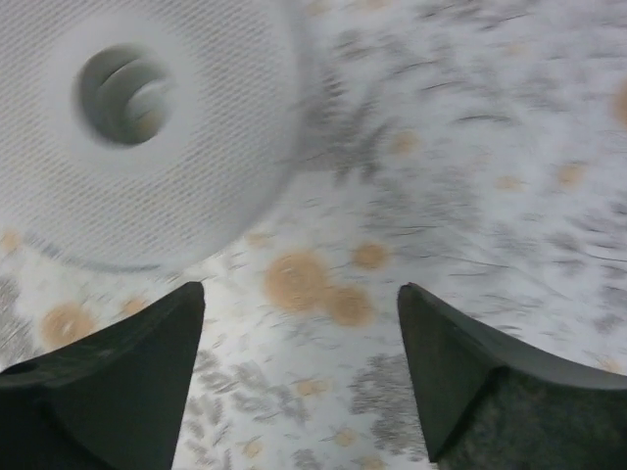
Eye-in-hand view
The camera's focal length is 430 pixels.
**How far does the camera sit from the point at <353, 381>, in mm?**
306

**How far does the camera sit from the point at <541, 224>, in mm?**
297

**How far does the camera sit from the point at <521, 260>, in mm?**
299

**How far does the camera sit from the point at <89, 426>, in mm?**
70

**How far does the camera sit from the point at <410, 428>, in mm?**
309

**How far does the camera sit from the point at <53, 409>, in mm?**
60

